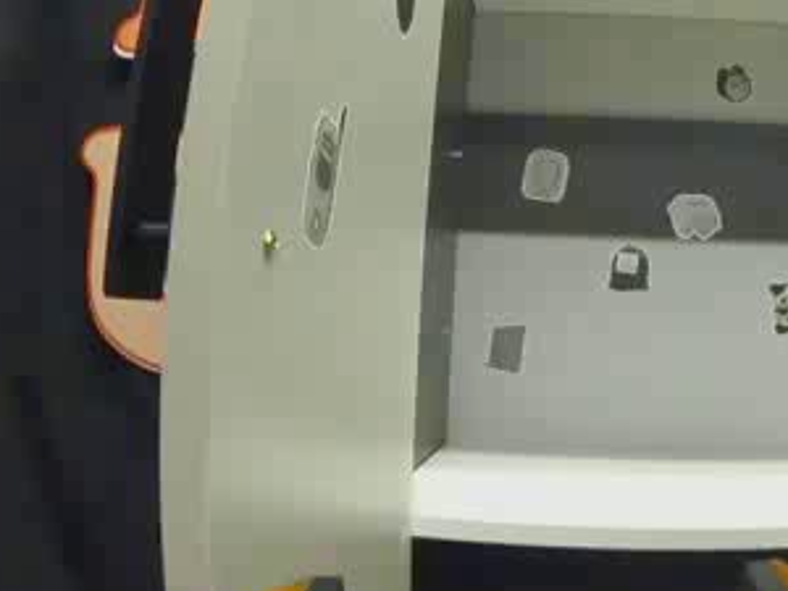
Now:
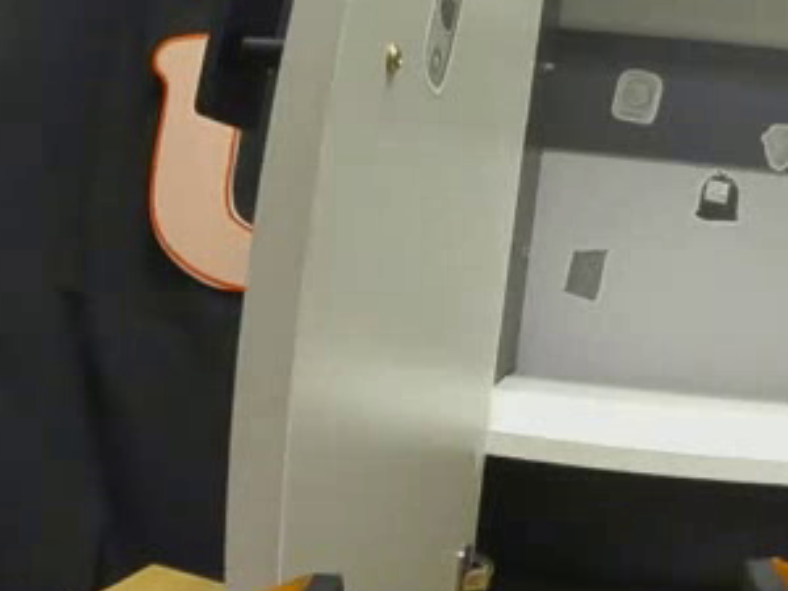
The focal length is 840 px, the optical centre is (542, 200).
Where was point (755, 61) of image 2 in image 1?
[657, 133]
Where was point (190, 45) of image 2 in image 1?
[111, 138]
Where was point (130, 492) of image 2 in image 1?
[92, 571]
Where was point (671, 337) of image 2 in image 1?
[591, 404]
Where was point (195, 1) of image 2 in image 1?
[115, 91]
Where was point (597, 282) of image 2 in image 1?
[518, 355]
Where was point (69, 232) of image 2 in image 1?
[14, 321]
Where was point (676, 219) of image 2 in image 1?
[590, 291]
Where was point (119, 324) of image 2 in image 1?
[68, 408]
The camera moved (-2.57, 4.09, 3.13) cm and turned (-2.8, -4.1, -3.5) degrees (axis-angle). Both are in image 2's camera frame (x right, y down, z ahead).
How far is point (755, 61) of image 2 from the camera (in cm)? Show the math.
In image 1: (657, 133)
Lens distortion: too large to triangulate
Depth ≈ 73.1 cm
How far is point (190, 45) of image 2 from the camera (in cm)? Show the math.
In image 1: (111, 138)
Lens distortion: too large to triangulate
Depth ≈ 95.0 cm
